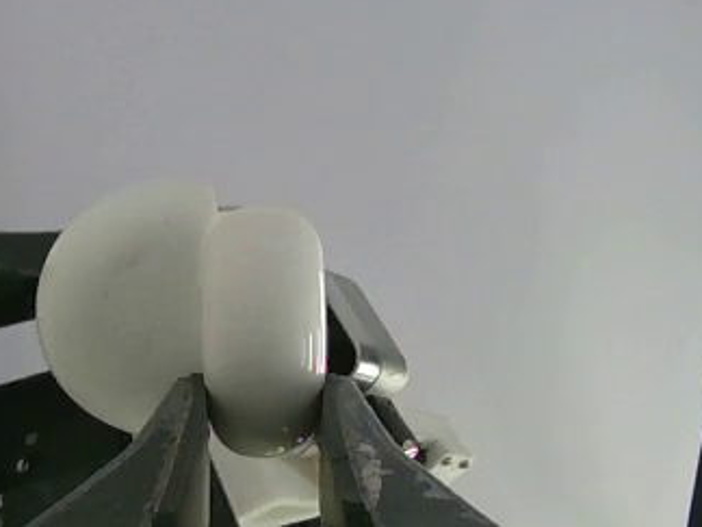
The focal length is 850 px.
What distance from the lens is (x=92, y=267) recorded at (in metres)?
0.139

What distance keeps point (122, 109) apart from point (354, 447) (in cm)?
62.8

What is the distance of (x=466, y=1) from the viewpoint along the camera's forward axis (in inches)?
30.37

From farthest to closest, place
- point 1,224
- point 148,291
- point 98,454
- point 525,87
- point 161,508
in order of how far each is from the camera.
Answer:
point 525,87, point 1,224, point 98,454, point 148,291, point 161,508

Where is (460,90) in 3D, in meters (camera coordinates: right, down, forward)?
(0.098, -0.158, 0.787)

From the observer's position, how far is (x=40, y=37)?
65.6 centimetres

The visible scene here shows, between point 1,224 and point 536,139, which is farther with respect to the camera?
point 536,139

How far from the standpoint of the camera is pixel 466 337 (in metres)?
0.847

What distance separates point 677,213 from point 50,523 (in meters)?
0.900

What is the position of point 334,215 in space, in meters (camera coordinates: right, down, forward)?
(-0.016, -0.043, 0.772)

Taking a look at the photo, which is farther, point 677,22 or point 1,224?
point 677,22

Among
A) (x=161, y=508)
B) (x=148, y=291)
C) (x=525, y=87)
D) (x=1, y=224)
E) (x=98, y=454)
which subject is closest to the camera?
(x=161, y=508)

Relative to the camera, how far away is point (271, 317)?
0.129 meters

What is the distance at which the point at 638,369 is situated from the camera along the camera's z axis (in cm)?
92.9

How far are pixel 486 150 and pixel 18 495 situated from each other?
2.164 feet

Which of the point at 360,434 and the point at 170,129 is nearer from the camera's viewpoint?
the point at 360,434

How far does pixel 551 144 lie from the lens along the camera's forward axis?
832 millimetres

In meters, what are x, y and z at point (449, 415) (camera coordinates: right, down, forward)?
(0.098, 0.153, 0.860)

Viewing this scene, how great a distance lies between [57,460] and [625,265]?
766 mm

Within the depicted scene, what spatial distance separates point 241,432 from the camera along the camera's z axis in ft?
0.435

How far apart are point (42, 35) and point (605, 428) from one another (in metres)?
0.688

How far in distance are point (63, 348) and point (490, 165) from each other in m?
0.706

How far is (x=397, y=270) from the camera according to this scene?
2.643ft
